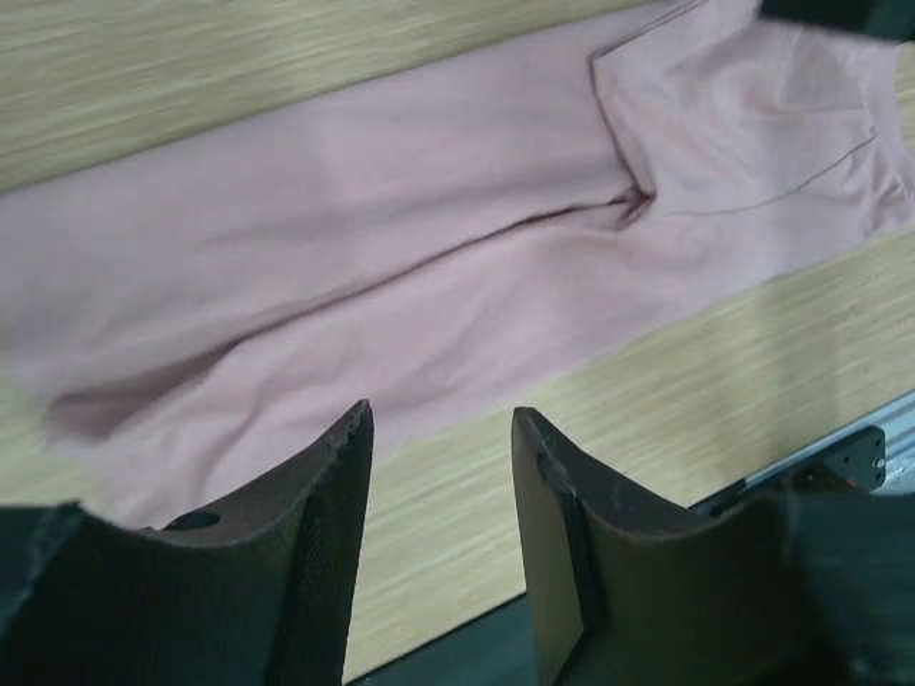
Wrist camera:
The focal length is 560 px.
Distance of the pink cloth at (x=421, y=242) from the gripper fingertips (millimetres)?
220 millimetres.
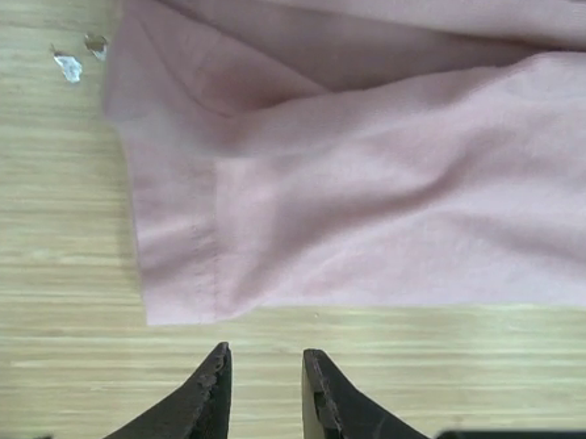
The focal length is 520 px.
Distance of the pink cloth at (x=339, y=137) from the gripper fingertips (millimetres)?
71 millimetres.
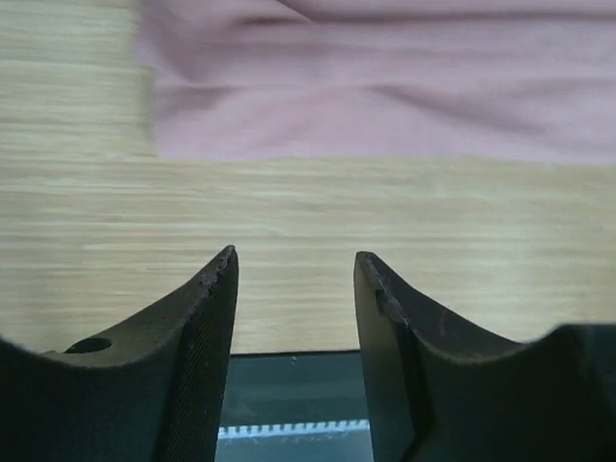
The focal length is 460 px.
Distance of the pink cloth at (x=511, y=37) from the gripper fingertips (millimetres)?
183 millimetres.
